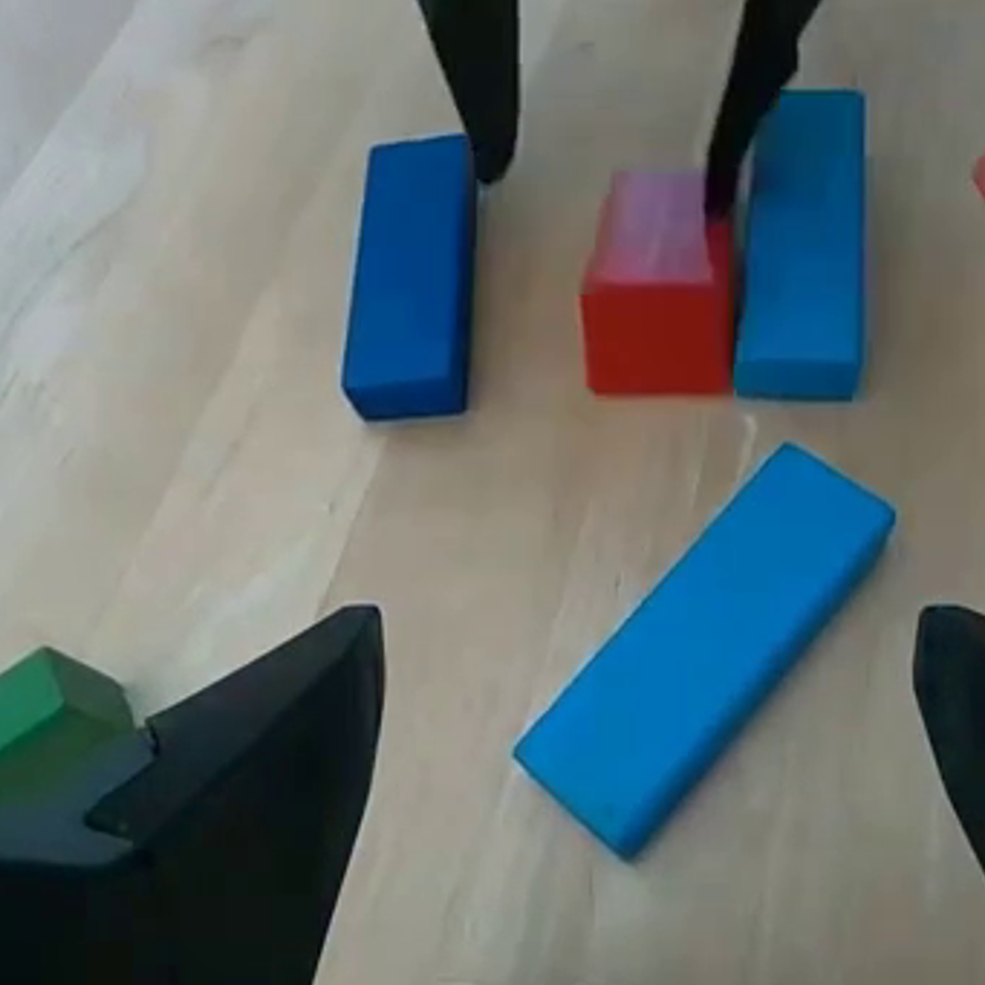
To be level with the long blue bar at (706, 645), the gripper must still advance 1.7 inches.
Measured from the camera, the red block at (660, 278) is 7.2 inches away.
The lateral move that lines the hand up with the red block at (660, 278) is 0.4 inches right.
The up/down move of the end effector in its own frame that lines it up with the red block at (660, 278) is 1.3 inches up.
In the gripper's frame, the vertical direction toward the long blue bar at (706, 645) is down.
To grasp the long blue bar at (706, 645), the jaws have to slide right.
